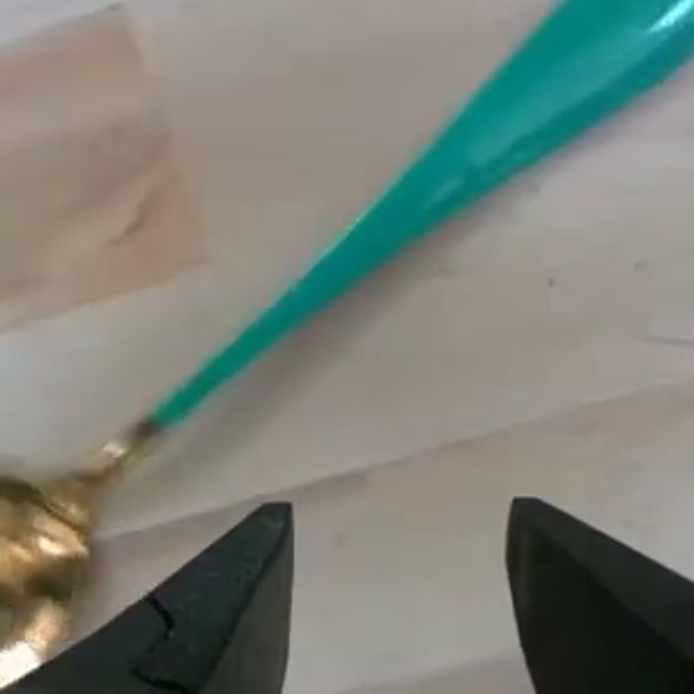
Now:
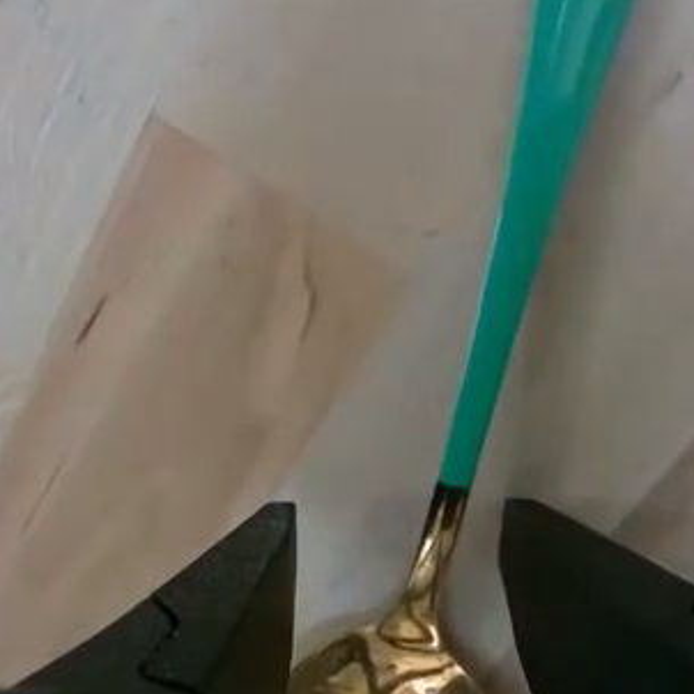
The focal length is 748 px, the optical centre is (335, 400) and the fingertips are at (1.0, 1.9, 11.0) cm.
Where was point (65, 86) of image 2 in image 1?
out of view
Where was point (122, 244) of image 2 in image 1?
[23, 72]
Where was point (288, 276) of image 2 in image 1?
[130, 195]
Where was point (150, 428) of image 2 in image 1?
out of view
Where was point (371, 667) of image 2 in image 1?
[18, 508]
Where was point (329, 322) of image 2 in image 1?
[137, 248]
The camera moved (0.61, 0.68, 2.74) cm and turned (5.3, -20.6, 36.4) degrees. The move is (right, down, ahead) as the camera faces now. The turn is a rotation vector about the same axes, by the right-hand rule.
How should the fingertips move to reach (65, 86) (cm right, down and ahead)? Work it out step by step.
In image 1: out of view, so can't triangulate
Depth ≈ 10.1 cm
Right of the camera = (x - centre x) × depth / focal length = (65 - 335) × 10.1 / 748 = -3.6 cm
Down from the camera = (y - centre y) × depth / focal length = (86 - 400) × 10.1 / 748 = -4.2 cm
Offset = (right, down, depth) - fingertips = (-3.6, -4.2, 10.1) - (1.0, 1.9, 11.0) = (-4.6, -6.1, -0.9) cm
Between the fingers? no
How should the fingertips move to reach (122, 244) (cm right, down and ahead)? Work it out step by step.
In image 1: (23, 72)
Lens distortion: small
With the camera's turn undone = (23, 72) rotated by (-5.3, 20.6, -36.4) degrees = (203, 316)
Parallax in x = 203 - 122 = 81 px
Pixels from centre = 203 - 335 = -132 px
Depth = (focal length × move right - pixels from centre × move ahead) / parallax = (748 × 0.61 - (-132) × 2.74) / 81 = (456.28 - (-361.68)) / 81 = 817.96 / 81 = 10.1 cm
Right of the camera = (x - centre x) × depth / focal length = (122 - 335) × 10.1 / 748 = -2.9 cm
Down from the camera = (y - centre y) × depth / focal length = (244 - 400) × 10.1 / 748 = -2.1 cm
Offset = (right, down, depth) - fingertips = (-2.9, -2.1, 10.1) - (1.0, 1.9, 11.0) = (-3.9, -4.0, -0.9) cm
Between the fingers? no
